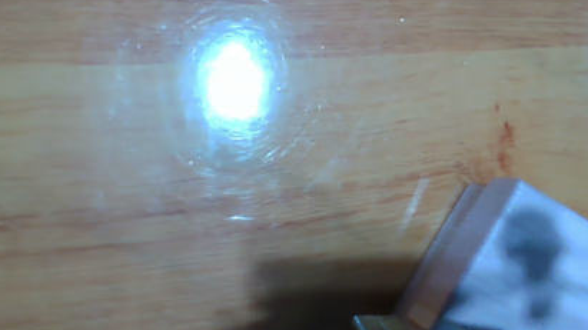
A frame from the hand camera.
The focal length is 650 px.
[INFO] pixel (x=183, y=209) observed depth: 35.9 centimetres
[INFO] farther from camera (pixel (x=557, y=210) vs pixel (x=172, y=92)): pixel (x=172, y=92)
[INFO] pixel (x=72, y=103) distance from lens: 35.4 centimetres
